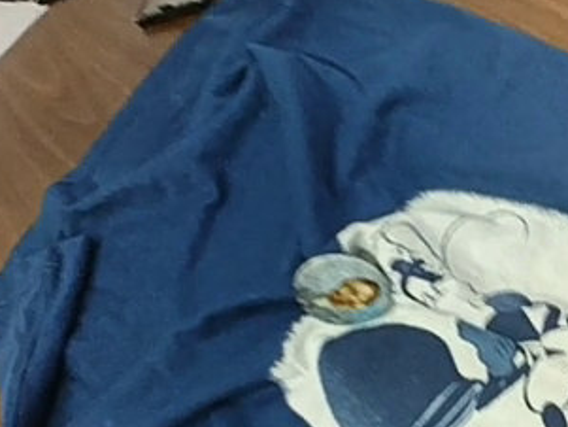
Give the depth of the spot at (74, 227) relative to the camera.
16.2in
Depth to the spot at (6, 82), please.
23.8in
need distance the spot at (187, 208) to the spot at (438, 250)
6.3in
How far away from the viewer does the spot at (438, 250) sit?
10.8in
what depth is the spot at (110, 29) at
21.9in
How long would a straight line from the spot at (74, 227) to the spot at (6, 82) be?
11.0in
